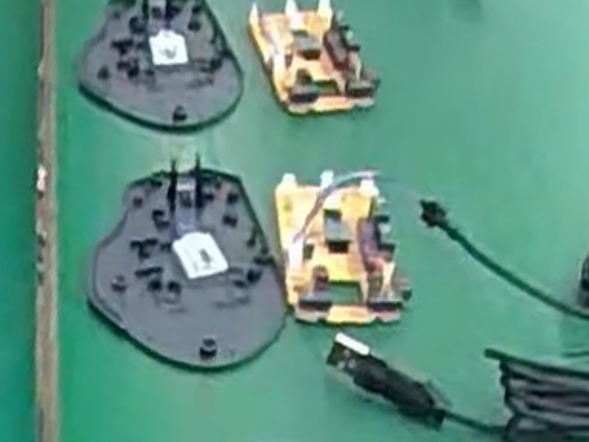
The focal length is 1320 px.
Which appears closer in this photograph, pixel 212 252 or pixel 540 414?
pixel 540 414

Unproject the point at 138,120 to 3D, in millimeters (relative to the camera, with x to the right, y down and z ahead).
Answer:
(-73, -47, 612)

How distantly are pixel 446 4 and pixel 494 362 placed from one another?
303mm

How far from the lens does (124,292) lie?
52.1cm

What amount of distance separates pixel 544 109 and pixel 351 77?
214mm

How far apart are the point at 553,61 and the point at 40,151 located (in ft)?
1.044

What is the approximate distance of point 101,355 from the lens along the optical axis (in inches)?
19.45

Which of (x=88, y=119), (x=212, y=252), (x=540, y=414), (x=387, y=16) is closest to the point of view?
(x=540, y=414)

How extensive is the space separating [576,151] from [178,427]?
443 mm

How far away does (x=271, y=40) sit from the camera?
65.9 cm

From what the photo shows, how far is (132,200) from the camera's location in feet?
1.853

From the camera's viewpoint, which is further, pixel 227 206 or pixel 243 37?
pixel 243 37

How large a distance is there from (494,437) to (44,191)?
228 millimetres

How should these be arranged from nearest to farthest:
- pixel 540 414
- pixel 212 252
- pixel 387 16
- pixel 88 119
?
pixel 540 414 → pixel 212 252 → pixel 88 119 → pixel 387 16

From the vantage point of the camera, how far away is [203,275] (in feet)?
1.741

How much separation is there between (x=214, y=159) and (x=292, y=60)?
0.313 ft

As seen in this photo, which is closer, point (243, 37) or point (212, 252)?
point (212, 252)

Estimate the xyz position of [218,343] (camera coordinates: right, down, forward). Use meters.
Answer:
(-0.029, 0.046, 0.496)

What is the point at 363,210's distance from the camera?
566mm

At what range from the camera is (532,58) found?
2.512 ft

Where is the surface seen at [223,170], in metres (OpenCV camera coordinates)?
(-0.031, -0.022, 0.572)

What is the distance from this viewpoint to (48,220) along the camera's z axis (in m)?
0.562

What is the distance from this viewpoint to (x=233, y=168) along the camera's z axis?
1.881ft
